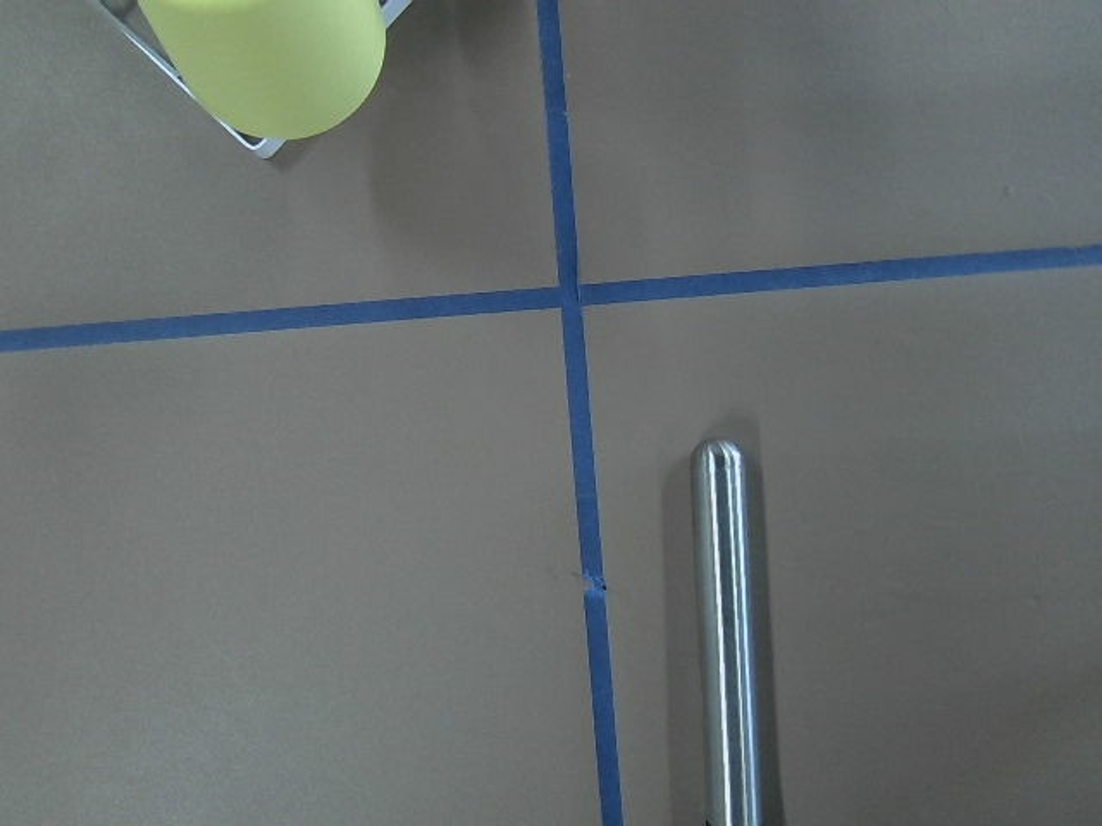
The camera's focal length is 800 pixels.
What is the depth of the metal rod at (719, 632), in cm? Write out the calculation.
True size: about 2.3 cm
Endpoints: (701, 633), (753, 631)
Size in the image = sqrt((753 - 701)^2 + (633 - 631)^2) = 52 px
Distance from the camera = focal length * true size / size in the image = 800 * 2.3 / 52 = 35.4 cm
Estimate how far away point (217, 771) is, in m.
0.378
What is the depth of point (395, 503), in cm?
37.4
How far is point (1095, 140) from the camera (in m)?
0.369
